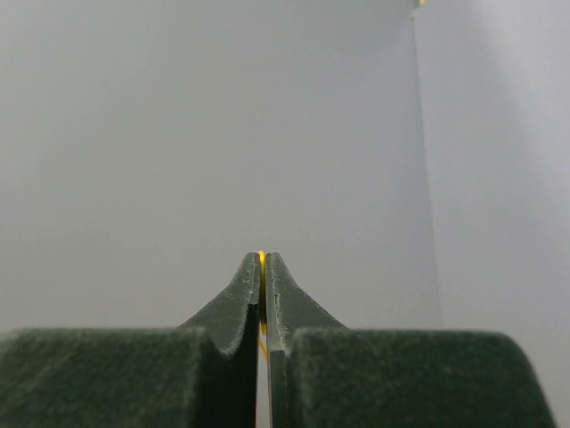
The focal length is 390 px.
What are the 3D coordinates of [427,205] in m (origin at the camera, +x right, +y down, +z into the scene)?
(0.259, -0.015, 0.715)

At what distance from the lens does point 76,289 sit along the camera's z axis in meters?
0.59

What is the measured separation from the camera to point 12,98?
542mm

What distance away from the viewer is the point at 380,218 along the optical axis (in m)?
0.70

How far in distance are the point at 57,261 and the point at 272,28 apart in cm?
49.8

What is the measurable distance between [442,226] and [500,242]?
0.17 m

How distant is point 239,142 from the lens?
2.062ft

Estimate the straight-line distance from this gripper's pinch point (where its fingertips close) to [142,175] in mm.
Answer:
503

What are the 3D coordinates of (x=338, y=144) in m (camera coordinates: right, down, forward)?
(0.091, -0.117, 0.665)

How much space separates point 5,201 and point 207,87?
13.70 inches

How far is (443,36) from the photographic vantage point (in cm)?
62.1

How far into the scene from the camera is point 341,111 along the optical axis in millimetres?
659

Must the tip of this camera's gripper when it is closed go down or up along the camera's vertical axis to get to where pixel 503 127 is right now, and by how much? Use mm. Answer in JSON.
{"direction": "up", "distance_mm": 129}

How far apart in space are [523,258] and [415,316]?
27.2 cm

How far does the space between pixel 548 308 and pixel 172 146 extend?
554 mm

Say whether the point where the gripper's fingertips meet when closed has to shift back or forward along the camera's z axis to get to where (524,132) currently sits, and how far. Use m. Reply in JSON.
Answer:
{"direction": "forward", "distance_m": 0.330}

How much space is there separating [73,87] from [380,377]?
2.139 feet

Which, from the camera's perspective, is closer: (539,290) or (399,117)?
(539,290)

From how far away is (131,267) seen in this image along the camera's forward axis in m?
0.61

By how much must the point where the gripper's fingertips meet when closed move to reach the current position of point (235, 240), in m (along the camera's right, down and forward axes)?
(-0.074, 0.026, 0.494)

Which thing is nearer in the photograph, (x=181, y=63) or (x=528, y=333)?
(x=528, y=333)

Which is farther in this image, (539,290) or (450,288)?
(450,288)

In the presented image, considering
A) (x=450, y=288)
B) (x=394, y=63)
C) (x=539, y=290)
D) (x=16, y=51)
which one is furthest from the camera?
(x=450, y=288)

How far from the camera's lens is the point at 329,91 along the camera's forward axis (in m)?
0.65

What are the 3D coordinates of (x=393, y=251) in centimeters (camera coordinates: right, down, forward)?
(19.5, 6.7, 71.1)

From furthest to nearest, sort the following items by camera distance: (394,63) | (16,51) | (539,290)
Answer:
(394,63) > (16,51) > (539,290)

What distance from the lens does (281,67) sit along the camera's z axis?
63.1cm
